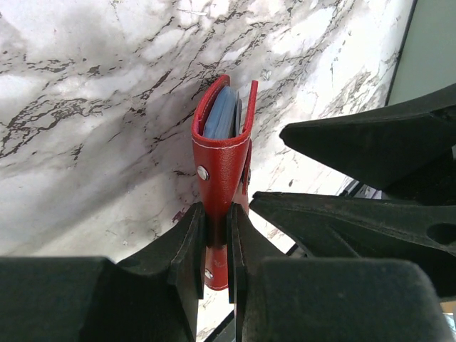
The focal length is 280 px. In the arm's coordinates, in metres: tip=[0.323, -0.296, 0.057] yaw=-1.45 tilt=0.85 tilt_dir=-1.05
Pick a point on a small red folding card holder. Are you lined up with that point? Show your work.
Small red folding card holder: at (222, 160)
Spot straight below the gripper: (172, 180)
Offset right in the image ~ -0.011 m, after correcting for the viewing angle (in raw pixels, the point is right of the landing spot)
Offset up in the image ~ 0.042 m
Image right, in the arm's axes = (cos(yaw), sin(yaw)) = (cos(-1.45), sin(-1.45)) = (0.121, -0.993)
Image up, in the arm's axes = (-sin(yaw), cos(yaw)) = (0.993, 0.121)
Move = offset right * image right + offset up * image up = -0.011 * (0.121, -0.993) + 0.042 * (0.993, 0.121) = (0.040, 0.016) m
New position = tip + move = (0.323, -0.296) + (0.040, 0.016) = (0.363, -0.280) m
Distance to move = sqrt(0.040**2 + 0.016**2) = 0.043 m
Lined up (within 0.02 m)? 0.043 >= 0.02, so no
